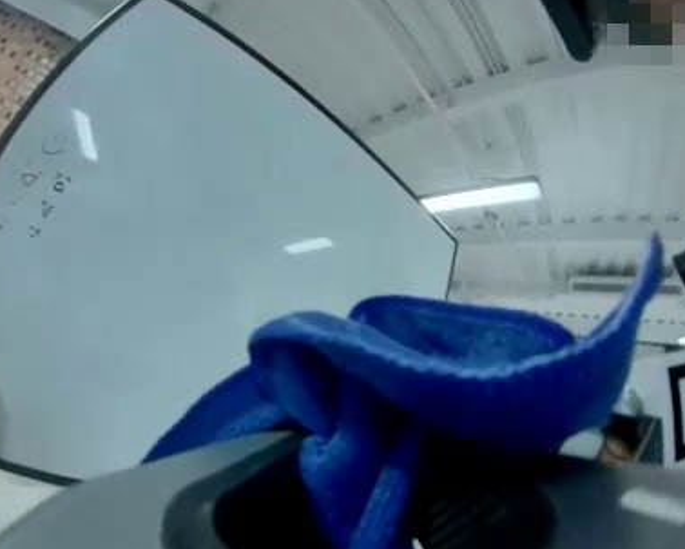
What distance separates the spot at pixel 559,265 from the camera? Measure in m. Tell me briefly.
The spot at pixel 559,265 sits 2.764 m from the camera.
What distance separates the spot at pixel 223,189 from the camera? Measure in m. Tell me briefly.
The spot at pixel 223,189 sits 0.494 m from the camera.
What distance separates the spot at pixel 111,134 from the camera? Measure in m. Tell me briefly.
The spot at pixel 111,134 sits 0.354 m from the camera.
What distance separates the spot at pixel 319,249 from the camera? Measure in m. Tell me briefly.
The spot at pixel 319,249 sits 0.645 m from the camera.
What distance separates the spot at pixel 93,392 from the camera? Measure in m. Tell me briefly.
The spot at pixel 93,392 sits 0.332 m from the camera.
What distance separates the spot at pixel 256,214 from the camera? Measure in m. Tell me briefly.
The spot at pixel 256,214 sits 0.539 m from the camera.
